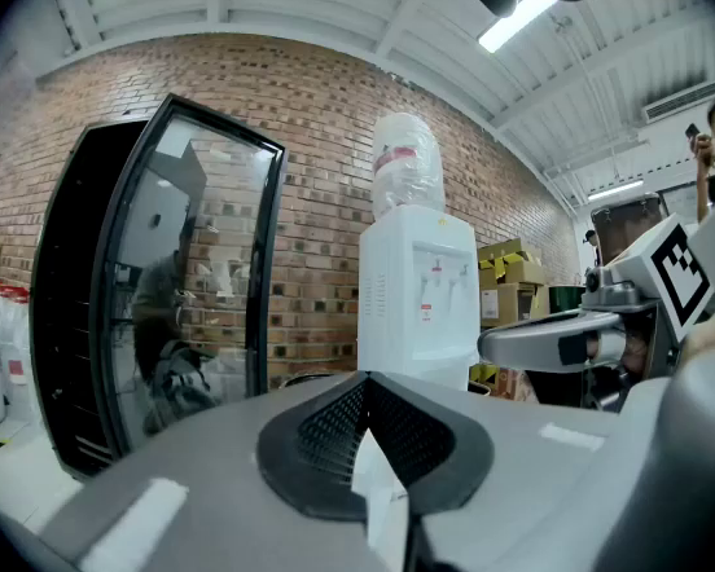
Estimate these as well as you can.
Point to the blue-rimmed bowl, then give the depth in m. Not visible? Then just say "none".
none

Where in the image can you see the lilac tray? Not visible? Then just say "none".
none

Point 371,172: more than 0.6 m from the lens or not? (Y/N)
Y

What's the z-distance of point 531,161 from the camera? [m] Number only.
2.233

